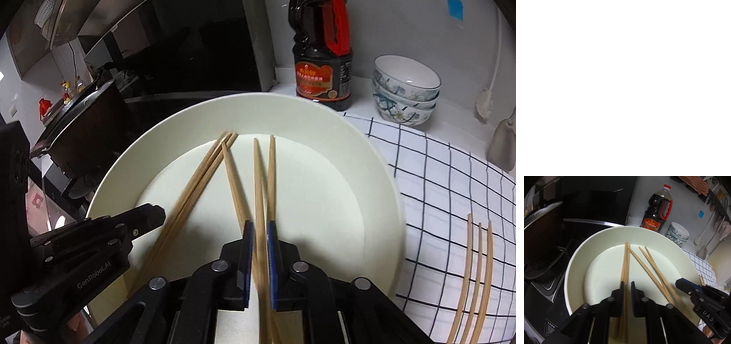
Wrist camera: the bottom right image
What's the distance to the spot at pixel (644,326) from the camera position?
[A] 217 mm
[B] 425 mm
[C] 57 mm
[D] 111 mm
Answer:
D
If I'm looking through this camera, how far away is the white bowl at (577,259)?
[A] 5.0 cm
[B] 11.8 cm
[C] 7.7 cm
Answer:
B
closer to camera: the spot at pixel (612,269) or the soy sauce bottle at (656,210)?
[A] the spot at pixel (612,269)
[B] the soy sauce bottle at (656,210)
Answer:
A
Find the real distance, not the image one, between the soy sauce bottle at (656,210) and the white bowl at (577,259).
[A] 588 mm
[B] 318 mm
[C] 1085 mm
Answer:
B
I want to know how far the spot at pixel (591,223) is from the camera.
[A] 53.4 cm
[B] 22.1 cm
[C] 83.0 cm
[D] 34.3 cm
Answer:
D
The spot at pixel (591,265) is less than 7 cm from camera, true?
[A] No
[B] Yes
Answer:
A
